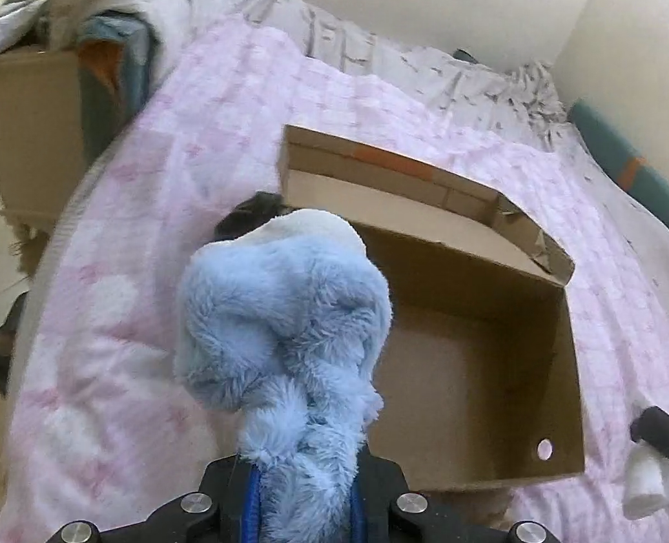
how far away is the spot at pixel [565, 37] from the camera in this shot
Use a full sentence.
In camera coordinates, the spot at pixel [565, 37] has a depth of 141.8 cm.

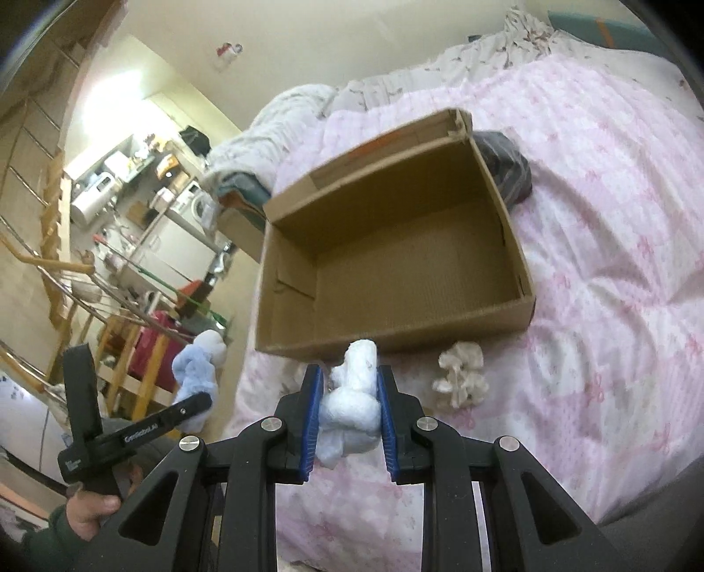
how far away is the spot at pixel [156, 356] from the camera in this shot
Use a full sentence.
In camera coordinates, the spot at pixel [156, 356] has a depth of 136.3 cm.

